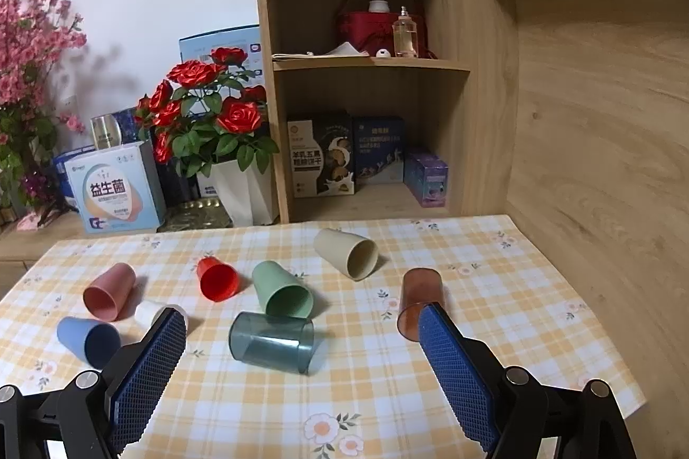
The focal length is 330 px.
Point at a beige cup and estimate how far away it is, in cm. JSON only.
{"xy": [355, 260], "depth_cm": 54.7}
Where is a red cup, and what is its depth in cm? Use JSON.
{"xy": [218, 277], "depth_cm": 51.3}
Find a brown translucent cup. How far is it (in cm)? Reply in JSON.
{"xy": [423, 289], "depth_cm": 39.0}
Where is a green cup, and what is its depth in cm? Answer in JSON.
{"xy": [291, 299], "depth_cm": 47.5}
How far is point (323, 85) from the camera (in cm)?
88.4
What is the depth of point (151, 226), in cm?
81.9
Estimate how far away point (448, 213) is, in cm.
75.4
